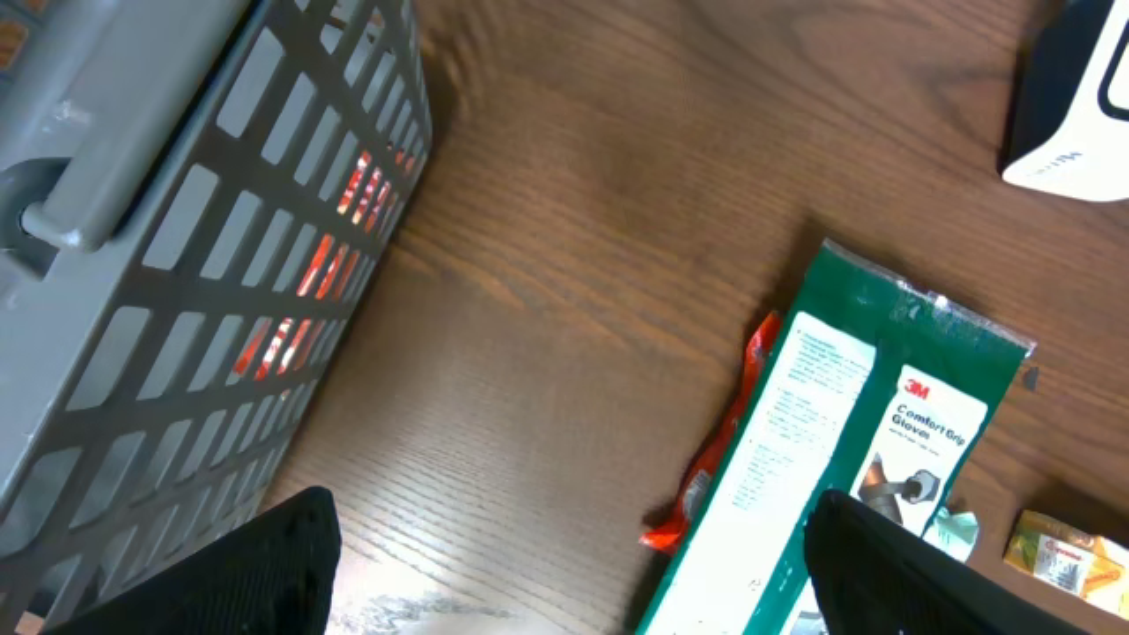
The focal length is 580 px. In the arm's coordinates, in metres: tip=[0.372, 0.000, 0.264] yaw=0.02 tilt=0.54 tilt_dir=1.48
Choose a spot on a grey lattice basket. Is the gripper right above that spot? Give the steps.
Grey lattice basket: at (170, 336)
Where the gripper would land: (536, 405)
Gap right in the image ≈ -0.103 m
Gap up in the image ≈ 0.033 m
Image right, in the arm's axes = (cos(yaw), sin(yaw)) = (cos(0.02), sin(0.02)) = (1.000, 0.020)
Image up, in the arm's axes = (-sin(yaw), cos(yaw)) = (-0.020, 1.000)
Move = gap right · image right + gap up · image up = -0.103 · (1.000, 0.020) + 0.033 · (-0.020, 1.000) = (-0.104, 0.031) m
Goal = tip + move = (0.372, 0.000) + (-0.104, 0.031) = (0.268, 0.031) m
Length of the move = √((-0.104)² + 0.031²) = 0.109 m
Lined up (within 0.02 m)? 0.109 ≥ 0.02, so no
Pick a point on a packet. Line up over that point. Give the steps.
Packet: at (891, 369)
Where the gripper would land: (536, 405)
Gap right in the image ≈ 0.204 m
Gap up in the image ≈ 0.026 m
Image right, in the arm's axes = (cos(yaw), sin(yaw)) = (cos(0.02), sin(0.02)) = (1.000, 0.020)
Image up, in the arm's axes = (-sin(yaw), cos(yaw)) = (-0.020, 1.000)
Move = gap right · image right + gap up · image up = 0.204 · (1.000, 0.020) + 0.026 · (-0.020, 1.000) = (0.203, 0.030) m
Goal = tip + move = (0.372, 0.000) + (0.203, 0.030) = (0.575, 0.030) m
Length of the move = √(0.203² + 0.030²) = 0.205 m
Already lined up (within 0.02 m)? 0.205 ≥ 0.02, so no
